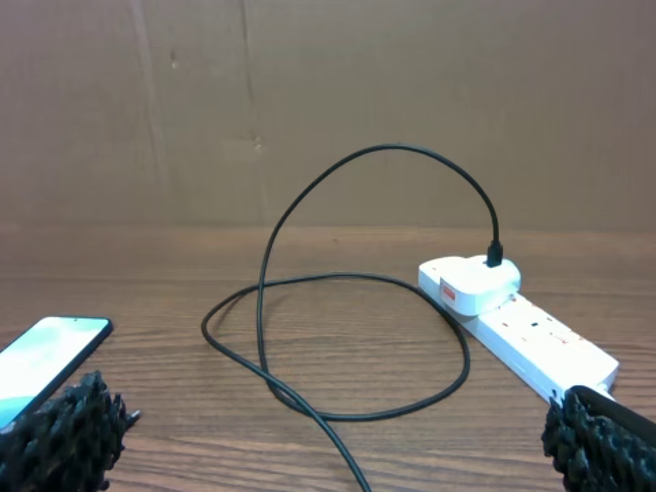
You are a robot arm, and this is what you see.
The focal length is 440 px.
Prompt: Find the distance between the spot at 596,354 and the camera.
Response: approximately 32.8 centimeters

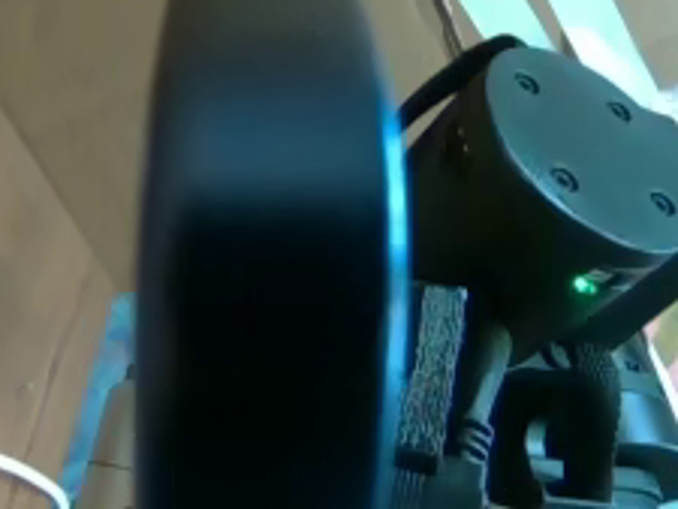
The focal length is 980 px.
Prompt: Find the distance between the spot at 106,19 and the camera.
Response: approximately 92.3 centimeters

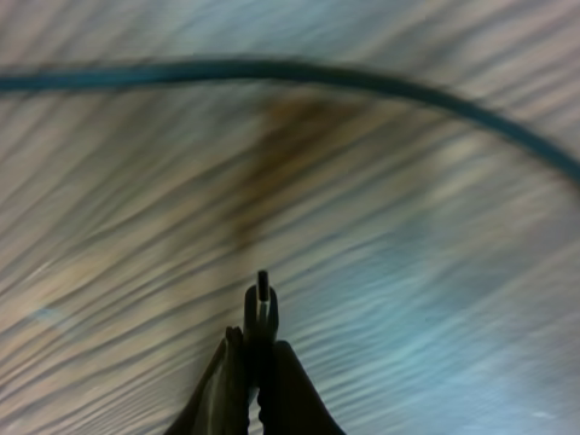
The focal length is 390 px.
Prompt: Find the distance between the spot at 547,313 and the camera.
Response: approximately 13.0 centimeters

